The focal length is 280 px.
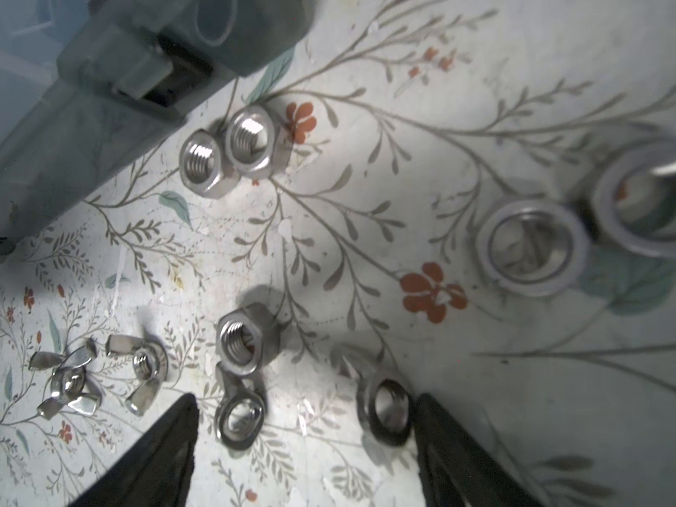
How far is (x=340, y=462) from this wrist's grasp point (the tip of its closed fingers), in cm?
3.4

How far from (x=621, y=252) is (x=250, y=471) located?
152 millimetres

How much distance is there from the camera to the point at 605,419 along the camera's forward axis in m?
0.085

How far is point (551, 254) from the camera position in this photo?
0.270 ft

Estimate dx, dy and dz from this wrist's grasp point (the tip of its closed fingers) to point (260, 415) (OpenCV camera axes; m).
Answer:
(-0.021, 0.015, 0.024)

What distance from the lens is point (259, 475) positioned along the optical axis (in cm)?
12.5

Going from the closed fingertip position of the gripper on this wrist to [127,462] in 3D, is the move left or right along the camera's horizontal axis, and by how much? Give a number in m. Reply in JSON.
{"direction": "left", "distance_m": 0.035}

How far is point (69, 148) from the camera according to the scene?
0.106m

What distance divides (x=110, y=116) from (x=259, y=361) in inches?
4.12

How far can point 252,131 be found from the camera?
0.108 meters

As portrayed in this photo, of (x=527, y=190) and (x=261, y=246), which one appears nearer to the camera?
(x=527, y=190)

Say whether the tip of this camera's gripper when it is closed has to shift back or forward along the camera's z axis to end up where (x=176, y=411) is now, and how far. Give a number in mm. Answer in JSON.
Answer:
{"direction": "back", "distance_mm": 18}

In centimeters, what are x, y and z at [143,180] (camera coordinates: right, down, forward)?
(-10.4, -3.7, 14.0)

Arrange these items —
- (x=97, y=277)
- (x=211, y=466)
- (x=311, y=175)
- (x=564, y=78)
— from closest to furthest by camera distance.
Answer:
(x=564, y=78) → (x=311, y=175) → (x=211, y=466) → (x=97, y=277)

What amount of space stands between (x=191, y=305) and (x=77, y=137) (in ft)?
0.265

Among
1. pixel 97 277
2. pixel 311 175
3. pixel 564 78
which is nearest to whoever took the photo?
pixel 564 78

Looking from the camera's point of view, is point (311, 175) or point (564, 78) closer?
point (564, 78)

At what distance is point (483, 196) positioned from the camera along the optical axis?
0.091 meters

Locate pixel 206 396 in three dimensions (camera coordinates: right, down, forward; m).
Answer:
(-0.065, 0.065, 0.134)

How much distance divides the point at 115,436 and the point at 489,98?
0.244 m

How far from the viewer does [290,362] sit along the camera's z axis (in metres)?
0.117

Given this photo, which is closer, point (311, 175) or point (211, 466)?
point (311, 175)

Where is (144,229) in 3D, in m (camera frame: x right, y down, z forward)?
(-0.104, -0.012, 0.142)

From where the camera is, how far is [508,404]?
9.2cm

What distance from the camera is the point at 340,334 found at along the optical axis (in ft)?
0.356

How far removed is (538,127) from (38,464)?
361mm

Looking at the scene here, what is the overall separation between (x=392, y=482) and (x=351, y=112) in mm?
124
